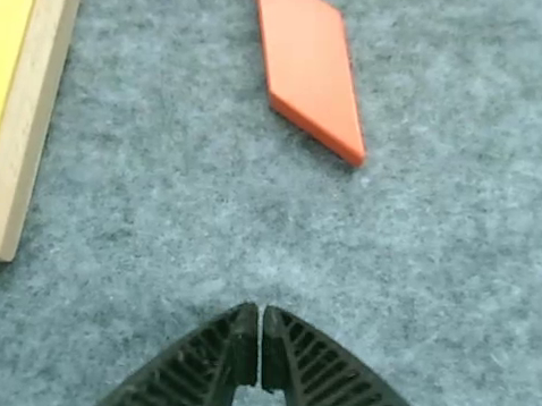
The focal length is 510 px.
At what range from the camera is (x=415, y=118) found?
0.519 ft

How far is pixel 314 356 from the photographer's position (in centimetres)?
10.8

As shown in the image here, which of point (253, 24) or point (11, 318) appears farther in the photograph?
point (253, 24)

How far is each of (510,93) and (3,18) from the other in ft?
0.524

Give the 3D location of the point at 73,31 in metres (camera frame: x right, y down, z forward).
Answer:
(-0.065, -0.057, 0.174)

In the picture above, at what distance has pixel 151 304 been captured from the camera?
0.477 feet

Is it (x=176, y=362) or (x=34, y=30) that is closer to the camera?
(x=176, y=362)

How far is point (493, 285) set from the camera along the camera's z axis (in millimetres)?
141

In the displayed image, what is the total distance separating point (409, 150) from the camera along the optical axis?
0.155 m

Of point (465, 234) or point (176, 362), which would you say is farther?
point (465, 234)

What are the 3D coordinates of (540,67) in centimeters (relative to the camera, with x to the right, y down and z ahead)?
(8.5, -4.3, 16.1)

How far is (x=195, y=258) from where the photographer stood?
0.149 metres

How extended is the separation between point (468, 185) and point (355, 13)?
6.8 cm

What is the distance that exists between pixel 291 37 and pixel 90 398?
11.9 centimetres

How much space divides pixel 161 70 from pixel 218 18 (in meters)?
0.026

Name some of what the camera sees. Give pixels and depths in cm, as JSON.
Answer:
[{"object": "orange parallelogram", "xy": [311, 59], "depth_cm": 15.7}]

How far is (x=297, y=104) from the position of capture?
152 millimetres

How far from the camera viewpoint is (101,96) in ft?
0.547
